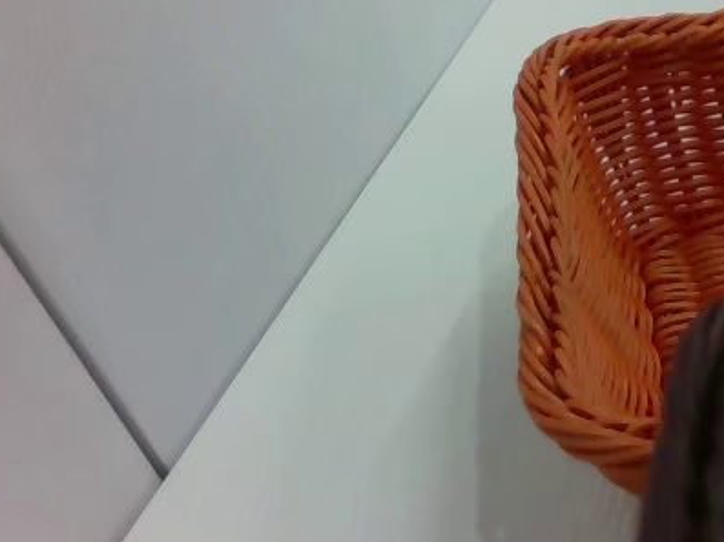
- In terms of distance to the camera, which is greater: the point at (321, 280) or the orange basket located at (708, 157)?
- The point at (321, 280)
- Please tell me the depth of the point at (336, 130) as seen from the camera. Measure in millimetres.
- Around 507 millimetres
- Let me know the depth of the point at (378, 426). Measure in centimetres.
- Around 43.6 centimetres
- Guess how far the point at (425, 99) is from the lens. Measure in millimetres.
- Around 584 millimetres
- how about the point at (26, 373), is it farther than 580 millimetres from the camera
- No
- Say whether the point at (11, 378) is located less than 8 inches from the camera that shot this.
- No
